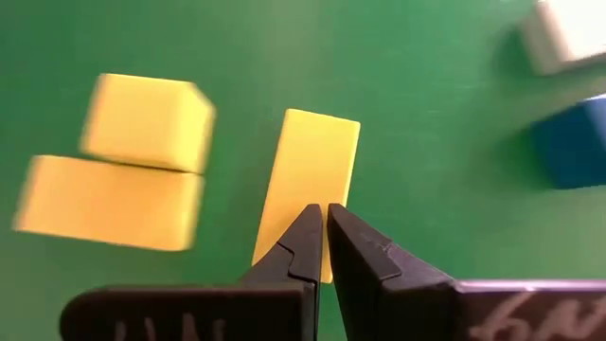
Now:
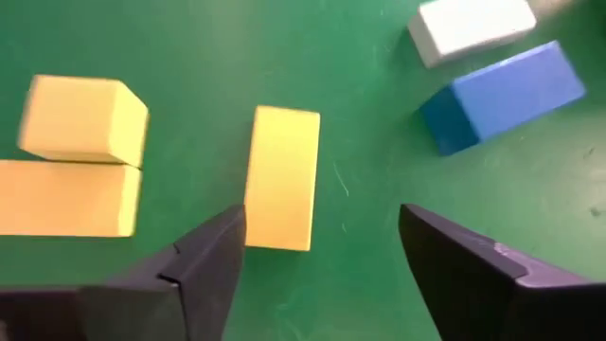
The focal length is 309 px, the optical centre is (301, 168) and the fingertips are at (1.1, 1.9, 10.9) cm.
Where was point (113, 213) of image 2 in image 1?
[169, 223]
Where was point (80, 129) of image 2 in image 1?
[142, 132]
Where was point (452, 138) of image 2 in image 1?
[574, 169]
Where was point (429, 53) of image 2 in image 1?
[550, 56]
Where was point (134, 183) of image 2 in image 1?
[193, 191]
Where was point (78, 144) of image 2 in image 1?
[138, 149]
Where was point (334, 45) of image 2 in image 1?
[423, 47]
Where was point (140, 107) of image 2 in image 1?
[202, 109]
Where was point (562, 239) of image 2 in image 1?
out of view
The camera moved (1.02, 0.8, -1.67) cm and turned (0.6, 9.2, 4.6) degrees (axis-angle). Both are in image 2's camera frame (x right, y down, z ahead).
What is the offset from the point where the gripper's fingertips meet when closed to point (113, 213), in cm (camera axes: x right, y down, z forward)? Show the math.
Match in image 1: (169, 223)
Lens distortion: small
Corrected for the turn = (169, 223) rotated by (-0.6, -9.2, -4.6) degrees = (111, 245)
Parallax in y = 245 - 213 = 32 px
Pixels from centre = 245 - 168 = 77 px
Depth = (focal length * move down - pixels from centre * move ahead) / parallax = (309 * 0.8 - 77 * (-1.67)) / 32 = (247.2 - (-128.59)) / 32 = 375.79 / 32 = 11.7 cm
Right of the camera = (x - centre x) * depth / focal length = (113 - 301) * 11.7 / 309 = -7.1 cm
Down from the camera = (y - centre y) * depth / focal length = (213 - 168) * 11.7 / 309 = 1.7 cm
From the fingertips = (right, down, depth) - fingertips = (-7.1, 1.7, 11.7) - (1.1, 1.9, 10.9) = (-8.2, -0.2, 0.8) cm
Between the fingers? no
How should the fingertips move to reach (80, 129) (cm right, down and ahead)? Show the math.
Match in image 1: (142, 132)
Lens distortion: small
Corrected for the turn = (142, 132) rotated by (-0.6, -9.2, -4.6) degrees = (71, 148)
Parallax in y = 148 - 129 = 19 px
Pixels from centre = 148 - 168 = -20 px
Depth = (focal length * move down - pixels from centre * move ahead) / parallax = (309 * 0.8 - (-20) * (-1.67)) / 19 = (247.2 - 33.4) / 19 = 213.8 / 19 = 11.3 cm
Right of the camera = (x - centre x) * depth / focal length = (80 - 301) * 11.3 / 309 = -8.1 cm
Down from the camera = (y - centre y) * depth / focal length = (129 - 168) * 11.3 / 309 = -1.4 cm
From the fingertips = (right, down, depth) - fingertips = (-8.1, -1.4, 11.3) - (1.1, 1.9, 10.9) = (-9.2, -3.3, 0.4) cm
Between the fingers? no
